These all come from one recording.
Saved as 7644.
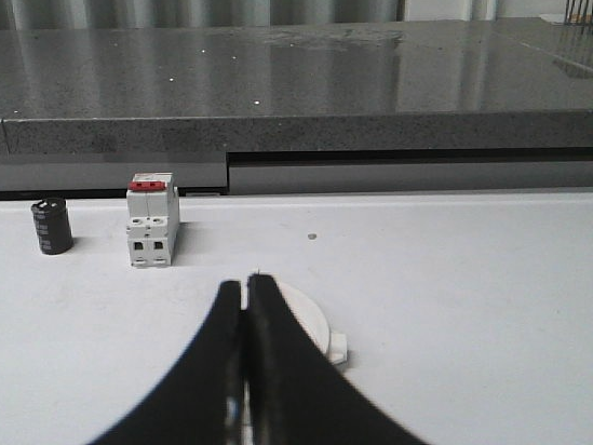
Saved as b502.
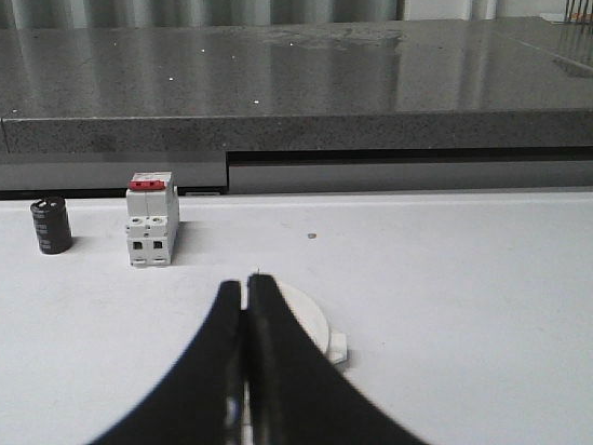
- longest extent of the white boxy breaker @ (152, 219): 83 mm
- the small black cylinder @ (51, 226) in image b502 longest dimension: 53 mm
